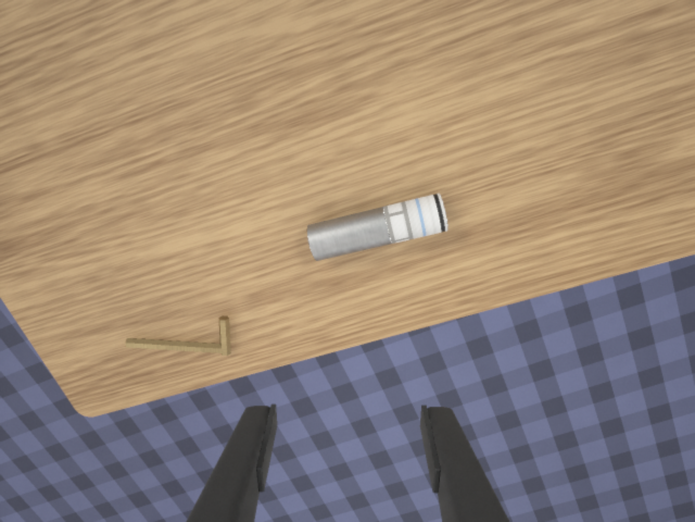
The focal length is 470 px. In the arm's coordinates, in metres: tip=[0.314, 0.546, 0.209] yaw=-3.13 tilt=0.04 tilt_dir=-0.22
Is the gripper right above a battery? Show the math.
Battery: at (377, 227)
Going straight down, the gripper lands at: (358, 245)
Gap right in the picture ~ 0.009 m
Gap up in the picture ~ 0.015 m
Picture right, in the arm's axes = (cos(yaw), sin(yaw)) = (cos(-3.13), sin(-3.13)) = (-1.000, -0.012)
Picture up, in the arm's axes = (-sin(yaw), cos(yaw)) = (0.012, -1.000)
Move = gap right * picture right + gap up * picture up = 0.009 * (-1.000, -0.012) + 0.015 * (0.012, -1.000) = (-0.009, -0.015) m
Target = tip + move = (0.314, 0.546) + (-0.009, -0.015) = (0.305, 0.531) m
Length of the move = sqrt((-0.009)**2 + (-0.015)**2) = 0.017 m
Lined up (within 0.02 m)? 0.017 < 0.02, so yes
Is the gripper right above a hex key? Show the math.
Hex key: at (189, 345)
Going straight down, the gripper lands at: (358, 245)
Gap right in the picture ~ -0.094 m
Gap up in the picture ~ -0.059 m
Picture right, in the arm's axes = (cos(yaw), sin(yaw)) = (cos(-3.13), sin(-3.13)) = (-1.000, -0.012)
Picture up, in the arm's axes = (-sin(yaw), cos(yaw)) = (0.012, -1.000)
Move = gap right * picture right + gap up * picture up = -0.094 * (-1.000, -0.012) + (-0.059) * (0.012, -1.000) = (0.093, 0.060) m
Target = tip + move = (0.314, 0.546) + (0.093, 0.060) = (0.407, 0.606) m
Length of the move = sqrt(0.093**2 + 0.060**2) = 0.111 m
Lined up (within 0.02 m)? 0.111 >= 0.02, so no
